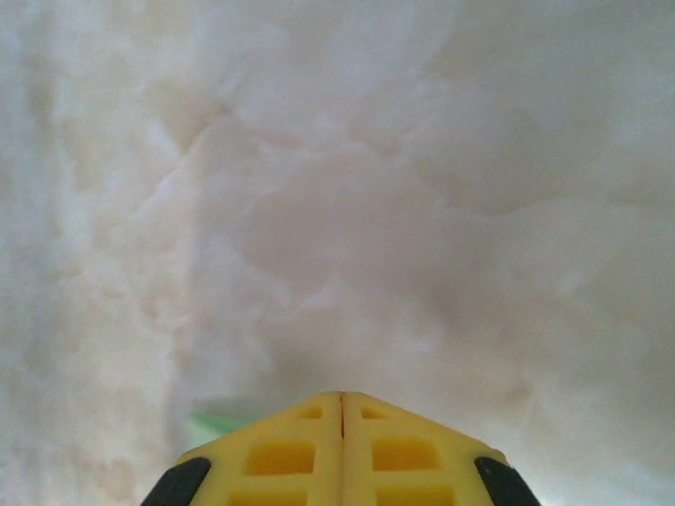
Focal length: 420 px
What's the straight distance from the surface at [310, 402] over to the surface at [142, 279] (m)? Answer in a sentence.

I'd say 0.136m.

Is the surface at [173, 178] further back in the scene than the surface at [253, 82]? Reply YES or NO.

YES

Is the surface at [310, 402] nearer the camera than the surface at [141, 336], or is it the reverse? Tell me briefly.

Closer: the surface at [310, 402]

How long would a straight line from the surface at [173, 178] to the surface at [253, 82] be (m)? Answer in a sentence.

It comes to 0.056m.

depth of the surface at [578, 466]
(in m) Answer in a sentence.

The camera is 0.097m from the surface at [578, 466].

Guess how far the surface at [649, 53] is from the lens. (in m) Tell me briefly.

0.082m or so.

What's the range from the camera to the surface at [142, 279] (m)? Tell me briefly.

Depth: 0.189m.

